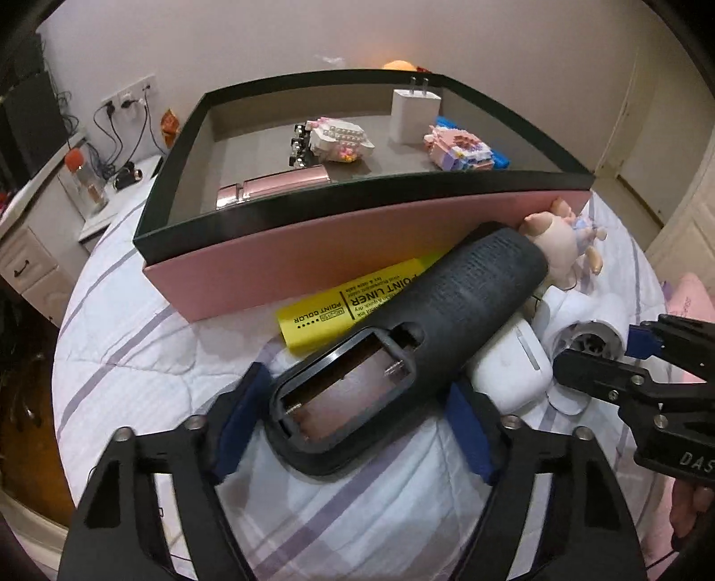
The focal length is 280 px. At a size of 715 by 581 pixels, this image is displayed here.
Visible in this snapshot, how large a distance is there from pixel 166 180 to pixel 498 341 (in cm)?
18.4

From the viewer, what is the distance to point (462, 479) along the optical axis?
3.48 inches

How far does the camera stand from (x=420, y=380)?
0.303 feet

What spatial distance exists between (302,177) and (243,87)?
208mm

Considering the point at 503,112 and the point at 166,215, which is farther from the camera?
the point at 503,112

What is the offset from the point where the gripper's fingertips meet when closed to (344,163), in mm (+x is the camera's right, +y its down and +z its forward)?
(-5, -137, 68)

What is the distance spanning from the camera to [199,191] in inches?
6.69

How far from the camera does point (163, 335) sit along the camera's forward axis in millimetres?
119

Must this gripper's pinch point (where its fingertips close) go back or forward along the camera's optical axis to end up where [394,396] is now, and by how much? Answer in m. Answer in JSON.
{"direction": "back", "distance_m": 0.040}

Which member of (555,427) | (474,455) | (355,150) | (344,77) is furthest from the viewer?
(344,77)

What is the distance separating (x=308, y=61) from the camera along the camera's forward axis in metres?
0.752

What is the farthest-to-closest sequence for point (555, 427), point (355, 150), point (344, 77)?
point (344, 77), point (355, 150), point (555, 427)

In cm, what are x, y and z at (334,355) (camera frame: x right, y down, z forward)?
(-0.6, 2.3, 10.2)

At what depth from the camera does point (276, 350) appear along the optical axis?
0.390 feet

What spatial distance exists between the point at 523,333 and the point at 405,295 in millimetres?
59

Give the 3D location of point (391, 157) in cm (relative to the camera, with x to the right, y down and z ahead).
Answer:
(3.4, -11.4, 20.8)

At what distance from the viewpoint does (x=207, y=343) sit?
12.0cm

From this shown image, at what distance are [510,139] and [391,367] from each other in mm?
244

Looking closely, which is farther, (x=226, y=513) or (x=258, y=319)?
(x=258, y=319)

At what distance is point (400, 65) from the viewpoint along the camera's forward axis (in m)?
0.729

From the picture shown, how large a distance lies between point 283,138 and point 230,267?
7.32 inches

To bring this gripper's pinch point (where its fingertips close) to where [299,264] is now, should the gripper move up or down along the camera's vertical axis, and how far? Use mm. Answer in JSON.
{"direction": "up", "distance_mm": 48}

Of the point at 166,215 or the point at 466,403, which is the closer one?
the point at 466,403

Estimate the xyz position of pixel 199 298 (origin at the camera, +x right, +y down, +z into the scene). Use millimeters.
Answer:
(-70, 2, 114)

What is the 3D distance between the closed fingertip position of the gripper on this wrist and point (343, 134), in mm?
156

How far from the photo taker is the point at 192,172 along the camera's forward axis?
156mm

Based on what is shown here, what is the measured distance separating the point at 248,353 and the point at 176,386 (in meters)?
0.041
